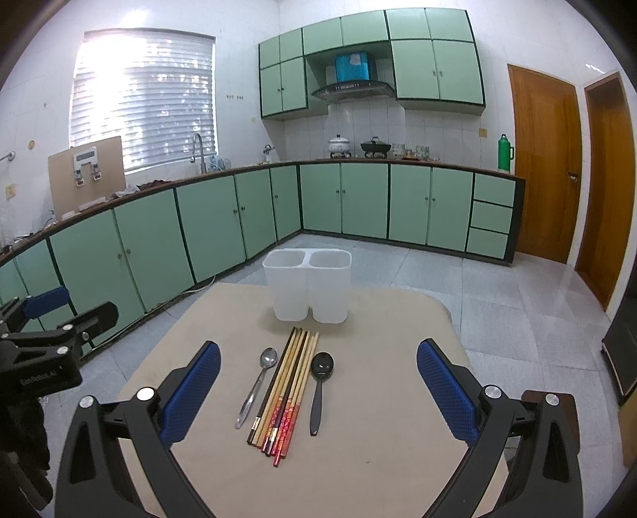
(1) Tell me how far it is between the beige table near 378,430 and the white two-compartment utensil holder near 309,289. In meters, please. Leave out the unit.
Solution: 0.256
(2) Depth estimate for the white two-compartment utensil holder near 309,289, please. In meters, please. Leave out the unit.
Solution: 0.421
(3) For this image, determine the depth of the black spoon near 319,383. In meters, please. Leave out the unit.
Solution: 0.319
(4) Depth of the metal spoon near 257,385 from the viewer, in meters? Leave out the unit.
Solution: 0.319
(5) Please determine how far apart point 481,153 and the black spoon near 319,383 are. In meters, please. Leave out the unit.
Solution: 2.534
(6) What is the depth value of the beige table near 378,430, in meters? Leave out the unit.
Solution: 0.244
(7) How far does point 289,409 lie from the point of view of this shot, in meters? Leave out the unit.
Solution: 0.279
